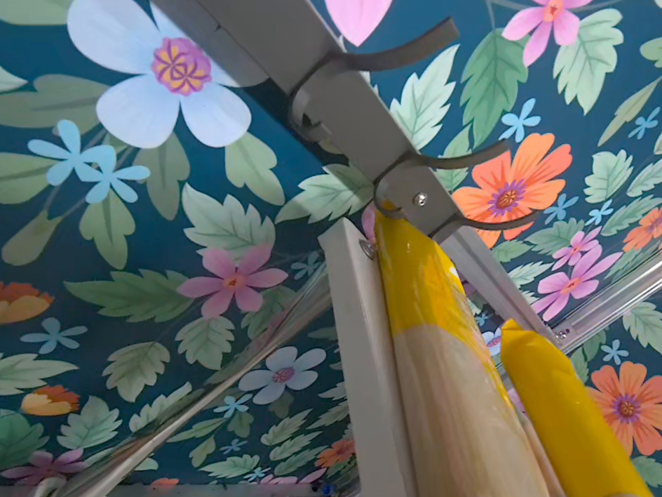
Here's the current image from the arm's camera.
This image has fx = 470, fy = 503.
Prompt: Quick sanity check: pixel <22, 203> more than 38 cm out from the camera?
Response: no

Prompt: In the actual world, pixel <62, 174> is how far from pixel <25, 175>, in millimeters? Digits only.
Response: 15

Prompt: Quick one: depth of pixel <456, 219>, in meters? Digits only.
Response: 0.320

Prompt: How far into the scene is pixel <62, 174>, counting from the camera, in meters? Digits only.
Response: 0.259

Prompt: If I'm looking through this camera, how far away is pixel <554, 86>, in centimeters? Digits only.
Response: 32.2

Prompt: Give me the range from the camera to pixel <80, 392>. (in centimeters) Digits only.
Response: 36.9

